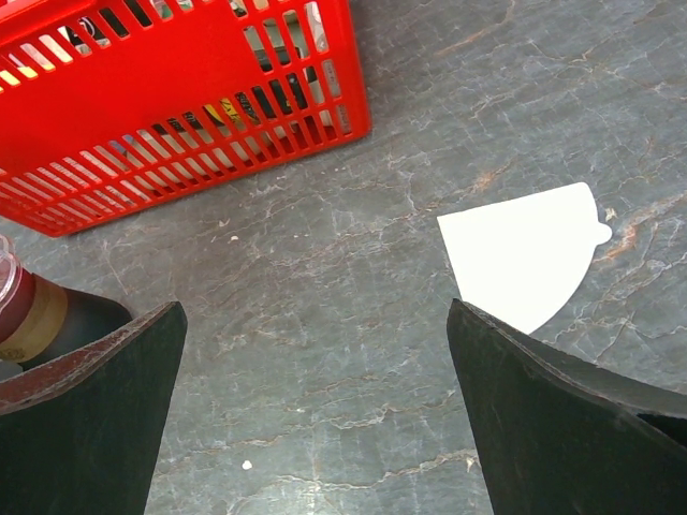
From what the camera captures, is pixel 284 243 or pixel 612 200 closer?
pixel 612 200

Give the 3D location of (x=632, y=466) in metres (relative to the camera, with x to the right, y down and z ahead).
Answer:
(0.039, 0.028, 0.064)

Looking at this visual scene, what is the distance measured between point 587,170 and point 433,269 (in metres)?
0.14

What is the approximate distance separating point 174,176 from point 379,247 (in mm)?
216

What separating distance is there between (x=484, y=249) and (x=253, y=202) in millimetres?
223

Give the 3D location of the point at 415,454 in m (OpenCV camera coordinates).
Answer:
(0.048, 0.131, 0.309)

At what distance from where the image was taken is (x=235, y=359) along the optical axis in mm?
380

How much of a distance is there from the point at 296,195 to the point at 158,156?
0.430 feet

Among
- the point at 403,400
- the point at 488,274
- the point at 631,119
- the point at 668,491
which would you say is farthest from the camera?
the point at 631,119

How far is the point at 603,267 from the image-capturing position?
1.088 feet

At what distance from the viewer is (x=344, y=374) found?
0.35 m

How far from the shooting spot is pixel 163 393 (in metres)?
0.13

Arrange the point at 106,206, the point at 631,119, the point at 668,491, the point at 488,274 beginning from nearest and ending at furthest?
the point at 668,491 < the point at 488,274 < the point at 631,119 < the point at 106,206

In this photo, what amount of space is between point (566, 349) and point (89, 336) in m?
0.36

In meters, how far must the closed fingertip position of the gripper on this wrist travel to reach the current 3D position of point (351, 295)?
0.23

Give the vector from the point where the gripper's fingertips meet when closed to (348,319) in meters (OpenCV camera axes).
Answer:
(0.013, 0.031, 0.219)

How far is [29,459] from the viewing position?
0.223 feet

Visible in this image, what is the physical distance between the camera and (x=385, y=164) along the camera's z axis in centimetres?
43.0

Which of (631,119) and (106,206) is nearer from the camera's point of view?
(631,119)

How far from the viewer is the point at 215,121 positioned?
0.39 metres

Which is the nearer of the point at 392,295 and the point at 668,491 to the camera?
the point at 668,491

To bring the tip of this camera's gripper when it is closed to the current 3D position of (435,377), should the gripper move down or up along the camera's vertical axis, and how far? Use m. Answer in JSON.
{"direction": "down", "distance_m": 0.067}

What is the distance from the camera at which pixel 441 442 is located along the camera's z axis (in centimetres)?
30.8

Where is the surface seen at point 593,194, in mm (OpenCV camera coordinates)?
(189, -48, 359)

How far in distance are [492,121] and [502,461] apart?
36.5 cm

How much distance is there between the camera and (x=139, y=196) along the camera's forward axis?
46.3 cm

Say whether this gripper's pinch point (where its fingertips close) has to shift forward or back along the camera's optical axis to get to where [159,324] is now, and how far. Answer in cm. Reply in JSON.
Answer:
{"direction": "back", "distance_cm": 2.5}
